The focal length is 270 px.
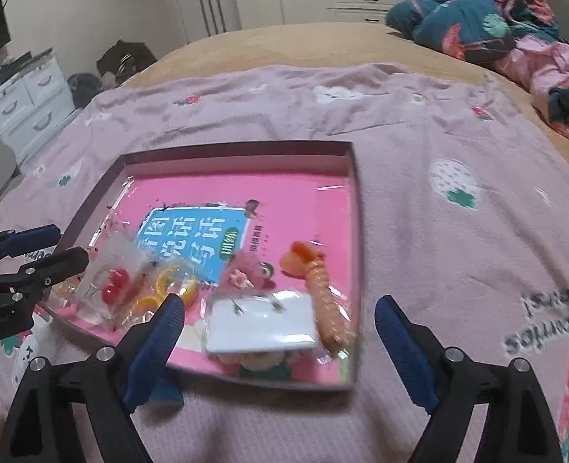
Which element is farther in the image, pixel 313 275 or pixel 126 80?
pixel 126 80

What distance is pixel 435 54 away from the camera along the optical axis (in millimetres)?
677

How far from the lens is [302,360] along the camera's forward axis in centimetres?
17.1

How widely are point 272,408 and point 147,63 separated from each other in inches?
92.64

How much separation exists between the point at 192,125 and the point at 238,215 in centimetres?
20.9

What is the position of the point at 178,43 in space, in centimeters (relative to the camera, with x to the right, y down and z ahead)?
(-127.6, -228.4, 249.3)

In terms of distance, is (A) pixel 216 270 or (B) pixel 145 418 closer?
(B) pixel 145 418

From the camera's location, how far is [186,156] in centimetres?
30.1

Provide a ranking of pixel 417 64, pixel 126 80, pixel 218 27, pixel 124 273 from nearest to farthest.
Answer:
pixel 124 273 < pixel 417 64 < pixel 126 80 < pixel 218 27

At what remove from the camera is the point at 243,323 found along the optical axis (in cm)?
15.4

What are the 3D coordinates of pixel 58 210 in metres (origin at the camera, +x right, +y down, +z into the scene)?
(-0.343, -0.030, 0.299)

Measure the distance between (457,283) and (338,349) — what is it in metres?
0.108

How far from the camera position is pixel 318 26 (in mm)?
1057

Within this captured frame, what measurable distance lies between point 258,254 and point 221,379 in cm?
11.5

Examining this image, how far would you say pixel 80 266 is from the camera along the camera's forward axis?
14.5 centimetres

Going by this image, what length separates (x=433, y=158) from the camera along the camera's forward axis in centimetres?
26.8

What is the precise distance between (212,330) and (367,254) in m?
0.133

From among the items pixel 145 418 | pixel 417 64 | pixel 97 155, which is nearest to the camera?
pixel 145 418

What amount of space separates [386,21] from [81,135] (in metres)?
1.277

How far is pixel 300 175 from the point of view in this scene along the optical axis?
0.288 m

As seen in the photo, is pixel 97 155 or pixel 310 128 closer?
pixel 310 128

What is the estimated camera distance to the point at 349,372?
5.79 inches

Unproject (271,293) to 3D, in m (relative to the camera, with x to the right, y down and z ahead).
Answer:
(-0.008, 0.040, 0.170)
